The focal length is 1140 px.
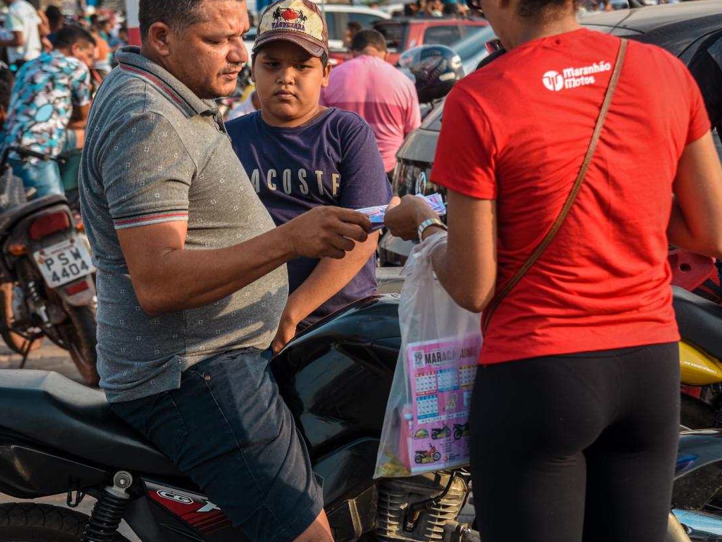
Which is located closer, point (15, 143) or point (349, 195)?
point (349, 195)

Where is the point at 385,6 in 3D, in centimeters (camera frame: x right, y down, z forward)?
(84, -925, 4010)

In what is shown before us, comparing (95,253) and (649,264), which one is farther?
(95,253)

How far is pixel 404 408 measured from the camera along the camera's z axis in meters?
2.34

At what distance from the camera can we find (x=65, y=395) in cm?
268

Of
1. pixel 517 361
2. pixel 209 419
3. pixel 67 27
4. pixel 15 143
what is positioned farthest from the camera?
pixel 67 27

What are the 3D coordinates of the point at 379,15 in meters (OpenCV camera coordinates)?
(0.40, -5.38, 24.18)

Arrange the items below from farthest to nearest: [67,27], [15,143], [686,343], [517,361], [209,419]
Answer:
[67,27] → [15,143] → [686,343] → [209,419] → [517,361]

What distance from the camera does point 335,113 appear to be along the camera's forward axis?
3398 millimetres

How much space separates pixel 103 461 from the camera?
259 centimetres

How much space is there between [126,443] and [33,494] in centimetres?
26

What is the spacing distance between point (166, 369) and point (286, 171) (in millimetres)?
1011

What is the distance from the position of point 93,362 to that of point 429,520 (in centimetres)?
340

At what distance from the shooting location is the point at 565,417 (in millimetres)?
2003

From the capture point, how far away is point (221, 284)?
2299mm

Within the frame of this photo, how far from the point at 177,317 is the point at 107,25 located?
2557 centimetres

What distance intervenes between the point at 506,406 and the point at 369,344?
59 centimetres

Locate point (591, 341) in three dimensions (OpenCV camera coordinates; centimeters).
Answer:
(41, 13, 202)

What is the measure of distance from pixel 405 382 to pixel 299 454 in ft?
1.14

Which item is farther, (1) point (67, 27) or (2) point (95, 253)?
(1) point (67, 27)

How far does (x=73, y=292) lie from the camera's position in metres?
5.63

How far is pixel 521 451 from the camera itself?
6.69 ft

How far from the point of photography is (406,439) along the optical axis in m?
2.35
